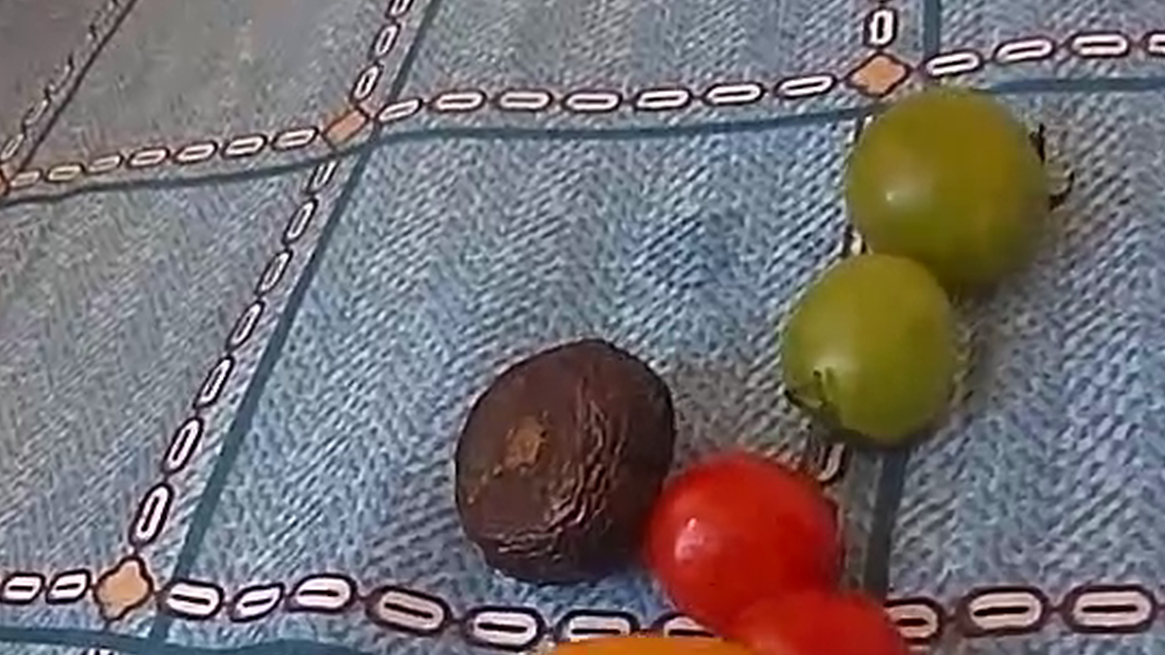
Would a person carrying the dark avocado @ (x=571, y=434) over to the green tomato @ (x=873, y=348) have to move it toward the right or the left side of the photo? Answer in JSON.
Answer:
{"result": "right"}
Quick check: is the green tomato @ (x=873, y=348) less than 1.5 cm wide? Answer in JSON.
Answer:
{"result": false}
